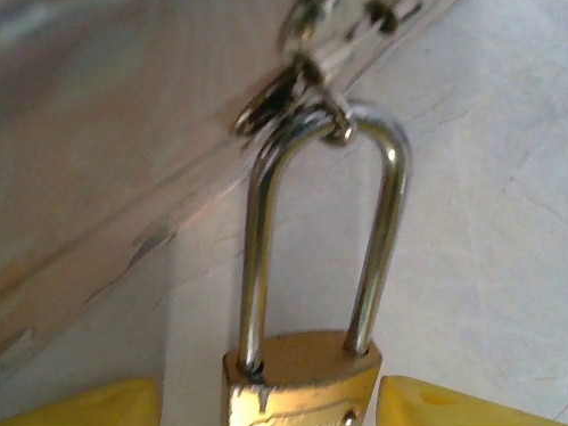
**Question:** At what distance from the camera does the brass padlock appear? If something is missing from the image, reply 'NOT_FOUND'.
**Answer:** Around 3.1 inches.

